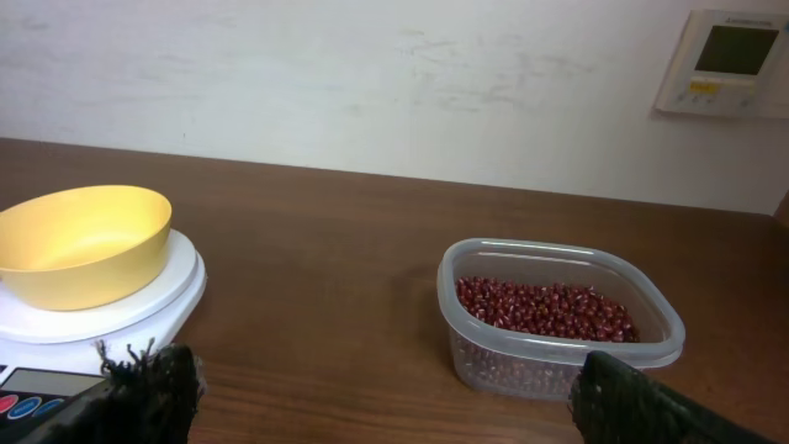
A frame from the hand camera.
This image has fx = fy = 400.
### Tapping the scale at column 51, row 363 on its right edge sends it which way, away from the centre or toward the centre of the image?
Away from the centre.

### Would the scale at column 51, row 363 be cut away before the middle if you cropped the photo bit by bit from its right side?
No.

